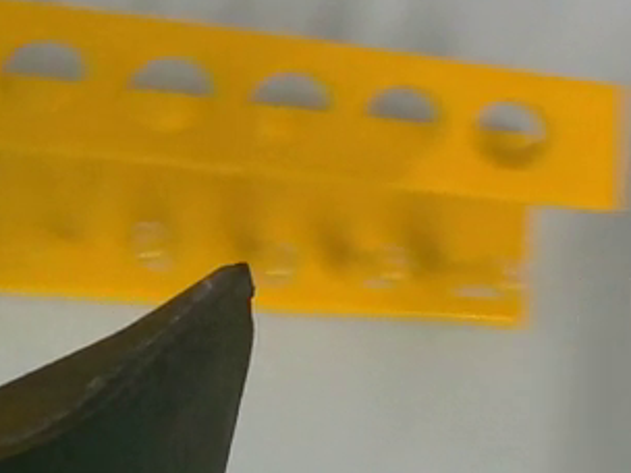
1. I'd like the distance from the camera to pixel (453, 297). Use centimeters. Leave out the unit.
30.1
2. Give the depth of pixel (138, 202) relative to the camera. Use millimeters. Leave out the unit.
292
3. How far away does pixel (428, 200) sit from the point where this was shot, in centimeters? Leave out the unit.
30.0
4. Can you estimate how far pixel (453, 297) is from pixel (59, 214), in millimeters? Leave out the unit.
140
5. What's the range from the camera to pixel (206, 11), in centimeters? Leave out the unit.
31.4
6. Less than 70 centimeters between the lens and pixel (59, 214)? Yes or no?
yes
